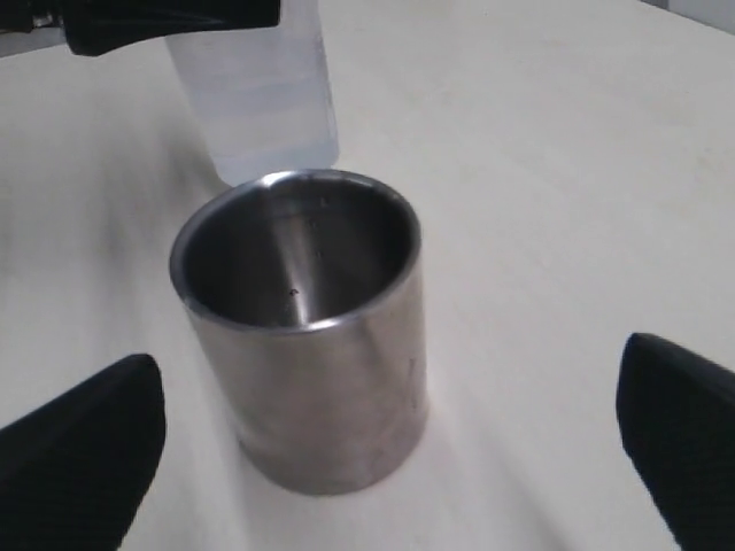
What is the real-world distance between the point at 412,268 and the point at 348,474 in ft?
0.263

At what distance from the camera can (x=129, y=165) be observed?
0.366 meters

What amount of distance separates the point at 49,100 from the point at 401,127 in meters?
0.280

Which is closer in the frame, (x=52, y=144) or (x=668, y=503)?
(x=668, y=503)

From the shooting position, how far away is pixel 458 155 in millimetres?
355

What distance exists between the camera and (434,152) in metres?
0.359

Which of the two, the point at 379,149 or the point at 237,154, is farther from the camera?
the point at 379,149

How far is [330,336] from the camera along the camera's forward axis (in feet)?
0.464

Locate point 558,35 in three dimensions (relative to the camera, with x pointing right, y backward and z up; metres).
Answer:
(0.167, -0.494, 0.188)

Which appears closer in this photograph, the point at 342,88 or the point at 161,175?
the point at 161,175

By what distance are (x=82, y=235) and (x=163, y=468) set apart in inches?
6.34

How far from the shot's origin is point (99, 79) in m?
0.473

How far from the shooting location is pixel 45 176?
361mm

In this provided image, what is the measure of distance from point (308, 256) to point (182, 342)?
0.294ft

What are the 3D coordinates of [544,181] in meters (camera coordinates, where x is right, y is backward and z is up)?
(0.103, -0.328, 0.041)

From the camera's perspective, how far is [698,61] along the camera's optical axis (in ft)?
1.441

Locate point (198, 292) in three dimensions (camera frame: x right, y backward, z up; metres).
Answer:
(-0.048, -0.162, -0.011)

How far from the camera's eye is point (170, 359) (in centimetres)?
24.2

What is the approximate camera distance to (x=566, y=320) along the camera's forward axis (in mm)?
247

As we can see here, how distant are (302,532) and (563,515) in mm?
85

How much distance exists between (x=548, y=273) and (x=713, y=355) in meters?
0.074

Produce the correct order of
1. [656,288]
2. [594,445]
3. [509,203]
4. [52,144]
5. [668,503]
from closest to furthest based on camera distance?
[668,503] < [594,445] < [656,288] < [509,203] < [52,144]

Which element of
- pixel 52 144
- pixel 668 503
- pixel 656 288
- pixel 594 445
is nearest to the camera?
pixel 668 503
